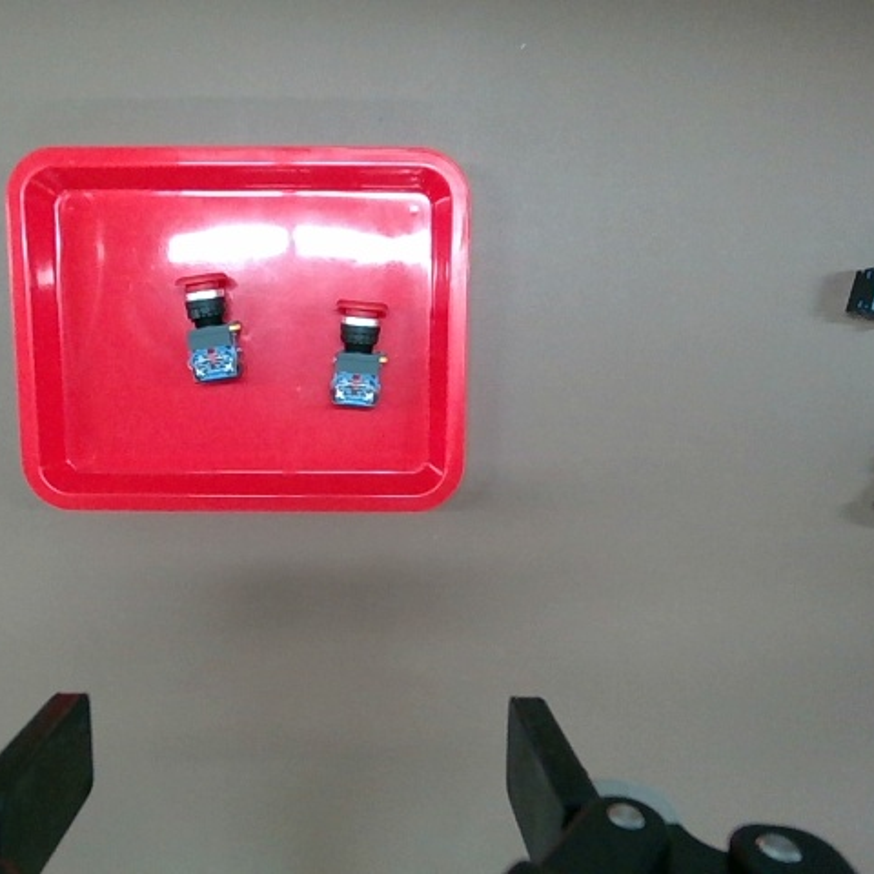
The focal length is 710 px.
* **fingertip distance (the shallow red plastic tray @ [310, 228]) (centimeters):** 43
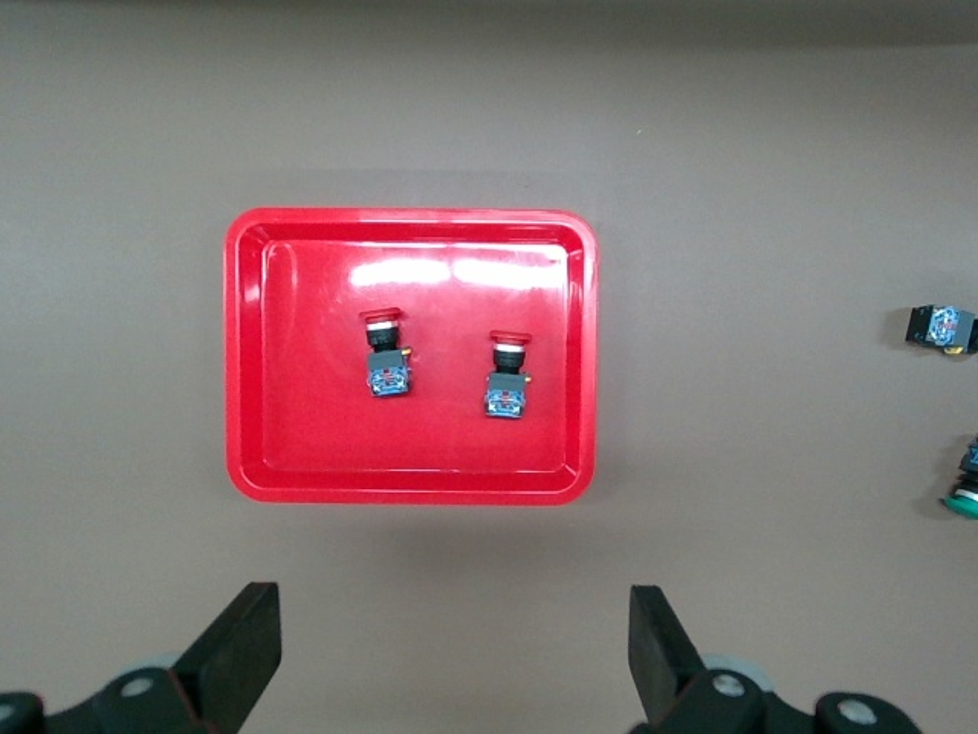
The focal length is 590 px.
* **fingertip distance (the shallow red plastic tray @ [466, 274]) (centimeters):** 42
